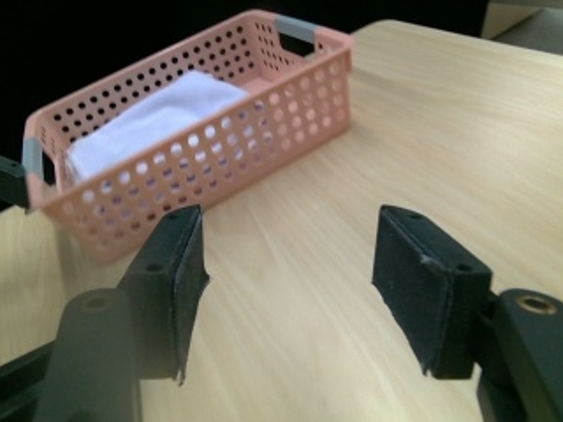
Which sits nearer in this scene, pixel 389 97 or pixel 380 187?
pixel 380 187

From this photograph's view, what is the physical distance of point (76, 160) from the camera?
1.286 feet

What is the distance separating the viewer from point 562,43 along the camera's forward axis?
57.63 inches

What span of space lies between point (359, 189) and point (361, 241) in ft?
0.19

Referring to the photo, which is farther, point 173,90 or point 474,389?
point 173,90

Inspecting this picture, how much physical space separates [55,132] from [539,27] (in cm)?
178.4

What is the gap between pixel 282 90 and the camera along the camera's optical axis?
12.37 inches

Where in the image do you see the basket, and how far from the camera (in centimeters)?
[236, 150], 32.7 centimeters

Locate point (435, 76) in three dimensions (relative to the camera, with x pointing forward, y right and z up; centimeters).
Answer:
(41.1, 16.1, 14.1)

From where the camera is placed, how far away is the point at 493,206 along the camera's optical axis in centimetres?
27.2

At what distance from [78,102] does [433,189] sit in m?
0.39

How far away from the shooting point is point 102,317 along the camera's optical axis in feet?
0.20

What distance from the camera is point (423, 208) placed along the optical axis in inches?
11.26

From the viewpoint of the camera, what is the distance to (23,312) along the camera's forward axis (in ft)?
1.00

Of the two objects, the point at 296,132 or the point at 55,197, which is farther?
the point at 296,132

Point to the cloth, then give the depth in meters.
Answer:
(166, 113), 0.415 meters

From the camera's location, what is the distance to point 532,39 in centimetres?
154.1

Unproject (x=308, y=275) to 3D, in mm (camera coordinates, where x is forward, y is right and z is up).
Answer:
(266, 18, -44)
